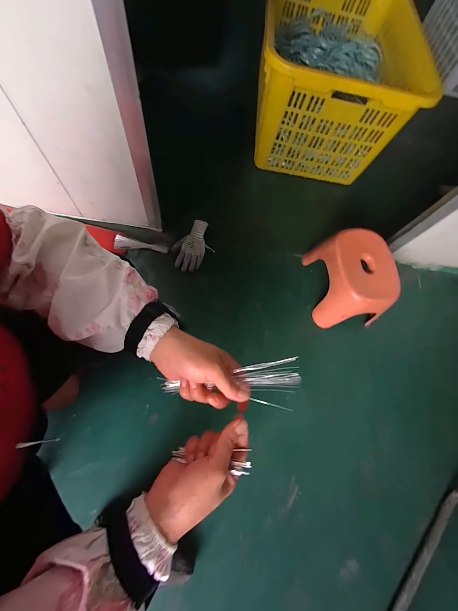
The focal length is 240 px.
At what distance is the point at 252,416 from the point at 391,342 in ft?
1.78

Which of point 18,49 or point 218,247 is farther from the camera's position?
point 218,247

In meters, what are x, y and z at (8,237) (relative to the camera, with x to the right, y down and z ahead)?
(-0.237, -0.073, 0.263)

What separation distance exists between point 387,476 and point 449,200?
80.5 cm

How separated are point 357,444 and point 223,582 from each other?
0.51 meters

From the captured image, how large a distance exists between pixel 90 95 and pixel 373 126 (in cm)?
88.5

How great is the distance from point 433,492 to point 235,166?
4.435ft

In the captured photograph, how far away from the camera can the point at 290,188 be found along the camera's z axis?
3.723 ft

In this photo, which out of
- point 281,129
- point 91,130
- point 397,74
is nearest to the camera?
point 91,130

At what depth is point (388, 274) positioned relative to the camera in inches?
29.23

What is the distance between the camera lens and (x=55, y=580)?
0.22 m

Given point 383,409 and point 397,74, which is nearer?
point 383,409

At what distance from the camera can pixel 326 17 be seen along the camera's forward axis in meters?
1.14

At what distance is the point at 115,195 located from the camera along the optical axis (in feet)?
2.50

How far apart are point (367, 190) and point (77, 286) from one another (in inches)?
47.08

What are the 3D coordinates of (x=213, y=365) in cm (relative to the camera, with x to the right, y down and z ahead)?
(-1.8, 7.1, 28.8)

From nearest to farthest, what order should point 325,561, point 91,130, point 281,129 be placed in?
1. point 91,130
2. point 325,561
3. point 281,129

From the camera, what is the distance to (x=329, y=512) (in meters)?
0.67

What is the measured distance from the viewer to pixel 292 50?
1067 millimetres

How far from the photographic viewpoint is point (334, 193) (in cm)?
109.1

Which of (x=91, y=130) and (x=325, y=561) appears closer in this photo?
(x=91, y=130)

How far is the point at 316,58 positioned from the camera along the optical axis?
1.06 metres

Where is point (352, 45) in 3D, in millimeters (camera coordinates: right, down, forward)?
(534, -1118, 1052)
